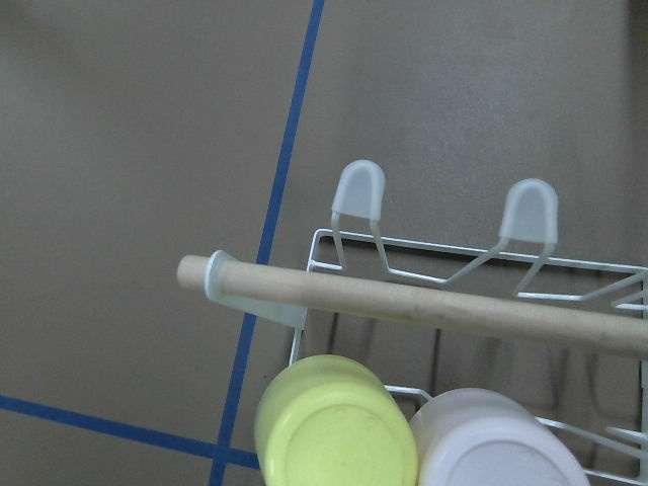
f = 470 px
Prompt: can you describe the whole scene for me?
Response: a white wire rack with plastic-tipped prongs sits on a plain grey-brown surface marked with blue lines. a pale wooden rod runs across it, passing through a white plastic piece near its left end. at the bottom there are two rounded cup-like items, one yellow-green and one pale lavender or white.

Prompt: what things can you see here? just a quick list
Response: wooden rod, white wire rack, two cups or containers, blue lines

Prompt: Looking at this photo, is the surface at (274, 167) or the wooden dowel at (425, 304) farther from where the picture was taken?
Response: the surface at (274, 167)

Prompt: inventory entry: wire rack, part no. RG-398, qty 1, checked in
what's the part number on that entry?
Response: the part number is RG-398.

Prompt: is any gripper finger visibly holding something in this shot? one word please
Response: no

Prompt: So is the surface at (390, 231) further from the camera than 80 centimeters, would you say? (Y/N)
Response: N

